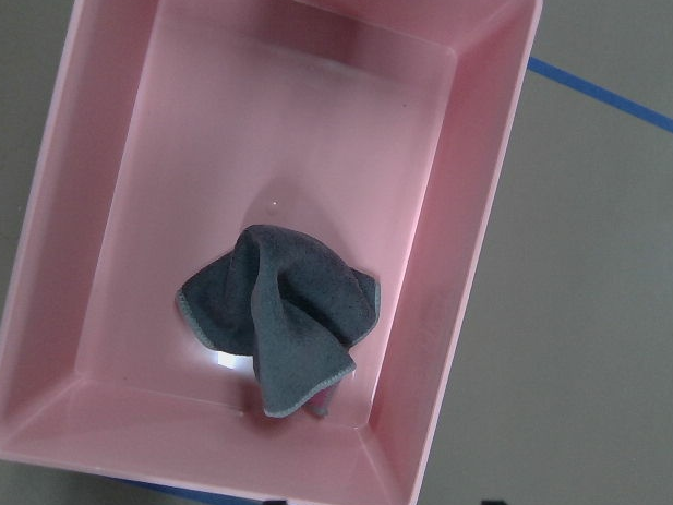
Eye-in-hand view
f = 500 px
The estimated depth of the point at (308, 483) from the camera is 11.6 in.
The camera sees the point at (419, 104) at a depth of 14.8 in.
Seen from the camera, the point at (412, 145) lies further off than the point at (69, 68) by about 4.8 in.
The distance separating the point at (95, 267) and the point at (308, 483) is roughly 8.0 in.
The range from the camera to the point at (95, 267) is 13.8 in.
